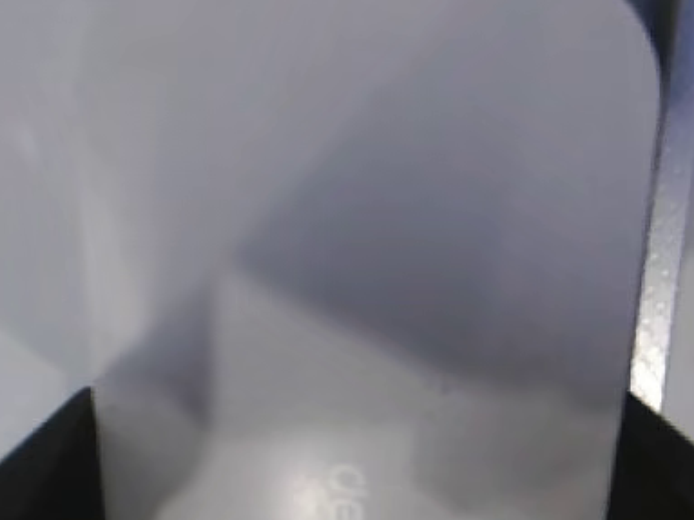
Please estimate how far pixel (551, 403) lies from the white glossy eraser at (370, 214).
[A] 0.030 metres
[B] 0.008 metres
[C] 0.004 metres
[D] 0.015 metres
A
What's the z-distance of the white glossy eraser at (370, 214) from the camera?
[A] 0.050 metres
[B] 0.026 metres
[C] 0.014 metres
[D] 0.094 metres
D
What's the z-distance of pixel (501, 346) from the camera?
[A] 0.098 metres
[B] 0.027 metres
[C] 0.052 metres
A
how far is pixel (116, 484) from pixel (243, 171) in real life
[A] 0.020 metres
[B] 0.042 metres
B
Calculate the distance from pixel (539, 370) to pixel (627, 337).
0.010 metres
